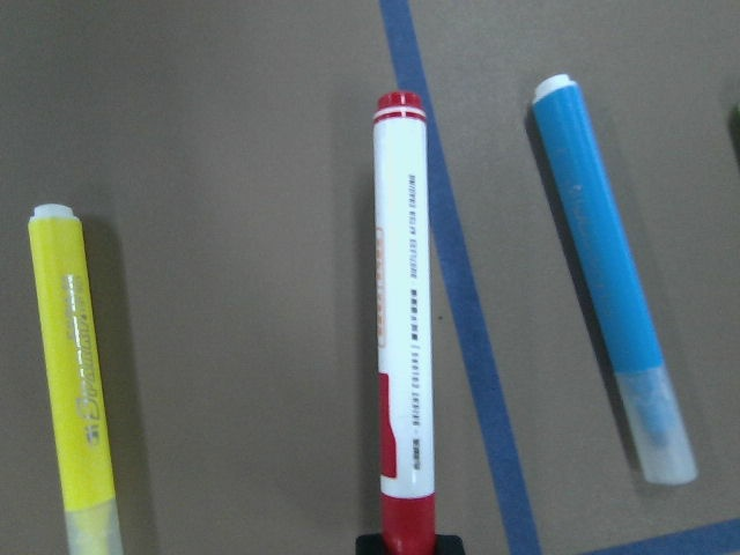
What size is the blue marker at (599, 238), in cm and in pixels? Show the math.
Physical span ≈ 13.3 cm
Opposite edges: (551, 78), (674, 484)
Apparent span = √((674 - 551)² + (484 - 78)²) = 424 px
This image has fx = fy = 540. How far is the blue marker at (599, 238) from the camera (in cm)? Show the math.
Distance = focal length × physical span / apparent span = 540 × 13.3 / 424 = 16.9 cm
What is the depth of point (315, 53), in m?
0.190
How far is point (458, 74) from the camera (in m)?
0.188
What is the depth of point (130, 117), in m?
0.190
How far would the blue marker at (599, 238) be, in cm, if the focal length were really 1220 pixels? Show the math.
Distance = focal length × physical span / apparent span = 1220 × 13.3 / 424 = 38.3 cm
